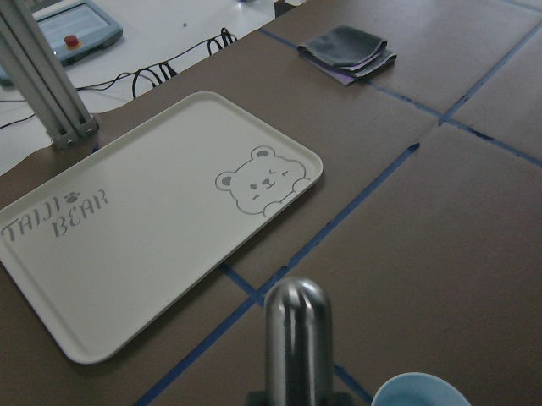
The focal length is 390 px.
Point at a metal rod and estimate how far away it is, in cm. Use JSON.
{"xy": [298, 309], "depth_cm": 12.9}
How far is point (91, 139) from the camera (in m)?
0.59
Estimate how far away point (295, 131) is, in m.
0.58
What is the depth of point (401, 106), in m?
0.60
